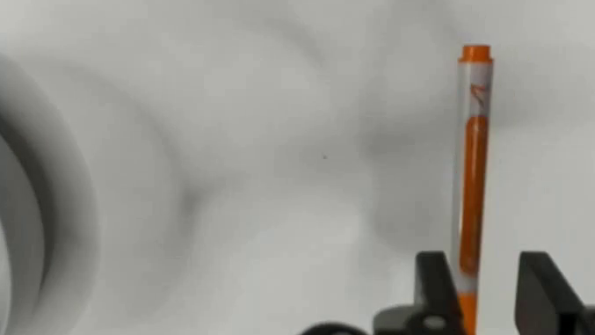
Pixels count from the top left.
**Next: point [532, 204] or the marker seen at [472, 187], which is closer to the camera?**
The marker seen at [472, 187]

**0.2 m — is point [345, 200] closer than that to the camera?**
No

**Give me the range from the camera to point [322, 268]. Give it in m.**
Roughly 0.318 m

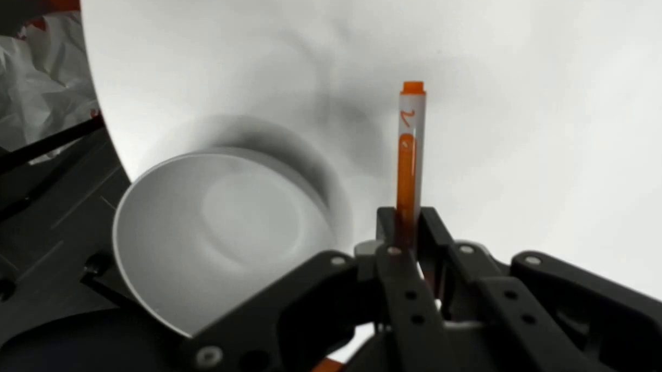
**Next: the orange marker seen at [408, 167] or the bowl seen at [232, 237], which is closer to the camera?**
The orange marker

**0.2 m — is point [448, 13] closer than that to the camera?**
No

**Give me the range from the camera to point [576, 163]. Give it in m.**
Roughly 0.307 m

